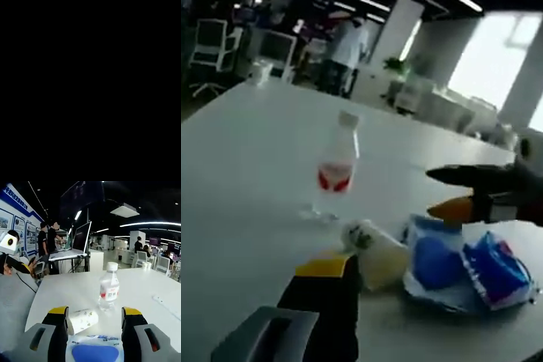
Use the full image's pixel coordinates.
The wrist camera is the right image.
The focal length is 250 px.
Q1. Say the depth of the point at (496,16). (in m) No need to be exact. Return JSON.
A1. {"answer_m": 3.16}

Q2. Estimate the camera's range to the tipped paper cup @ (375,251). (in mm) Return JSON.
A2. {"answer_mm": 291}

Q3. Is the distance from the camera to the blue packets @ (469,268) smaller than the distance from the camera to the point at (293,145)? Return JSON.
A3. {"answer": true}

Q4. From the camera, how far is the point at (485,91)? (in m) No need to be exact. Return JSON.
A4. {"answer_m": 3.27}

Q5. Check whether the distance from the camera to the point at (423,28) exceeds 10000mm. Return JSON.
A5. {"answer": false}

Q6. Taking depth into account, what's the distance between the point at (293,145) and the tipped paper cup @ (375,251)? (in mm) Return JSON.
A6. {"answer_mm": 388}

